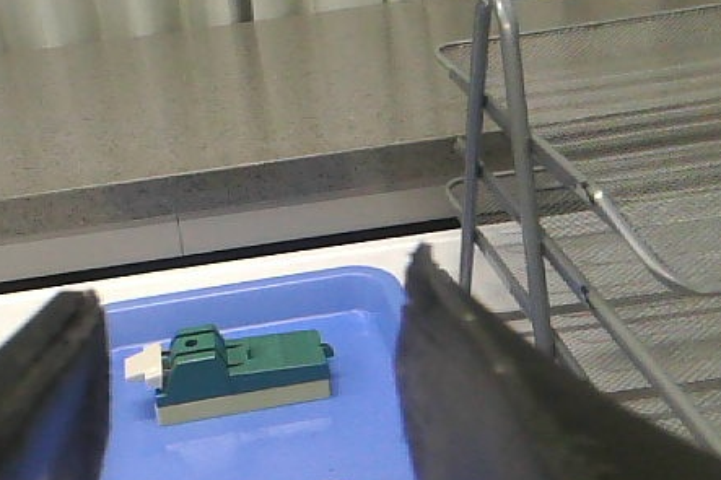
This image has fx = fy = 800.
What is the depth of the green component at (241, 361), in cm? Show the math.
Actual span: about 11.7 cm
Opposite edges: (165, 369), (333, 352)
Span in pixels = sqrt((333 - 165)^2 + (369 - 352)^2) = 169 px
Distance = focal length * actual span / span in pixels = 800 * 11.7 / 169 = 55.4 cm
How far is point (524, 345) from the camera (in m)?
0.092
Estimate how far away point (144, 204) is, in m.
0.724
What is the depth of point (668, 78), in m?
0.618
